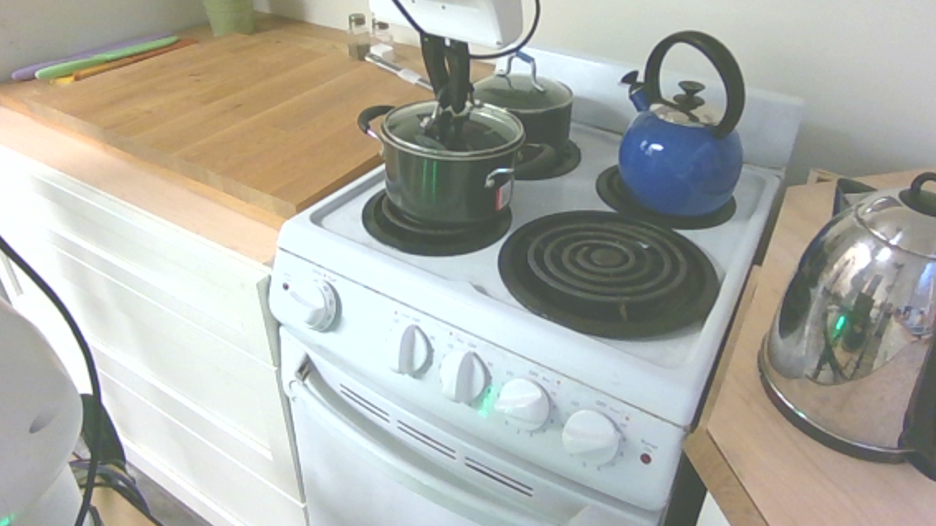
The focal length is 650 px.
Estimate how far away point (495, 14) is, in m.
0.632
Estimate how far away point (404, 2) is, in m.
0.718
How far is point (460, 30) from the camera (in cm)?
68.0
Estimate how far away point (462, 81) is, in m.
0.750
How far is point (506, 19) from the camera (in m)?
0.643
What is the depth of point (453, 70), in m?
0.727
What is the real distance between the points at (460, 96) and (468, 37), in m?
0.099
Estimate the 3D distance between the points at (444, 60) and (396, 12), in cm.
7.7
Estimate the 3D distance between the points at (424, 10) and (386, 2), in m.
0.061
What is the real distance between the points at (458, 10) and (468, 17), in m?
0.014
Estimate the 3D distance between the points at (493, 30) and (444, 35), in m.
0.082
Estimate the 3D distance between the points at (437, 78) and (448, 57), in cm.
3.9
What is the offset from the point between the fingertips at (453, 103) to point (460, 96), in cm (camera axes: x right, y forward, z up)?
0.8, -1.2, 0.6
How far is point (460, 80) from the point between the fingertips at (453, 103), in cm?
3.7
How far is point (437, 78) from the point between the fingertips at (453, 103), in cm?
3.8
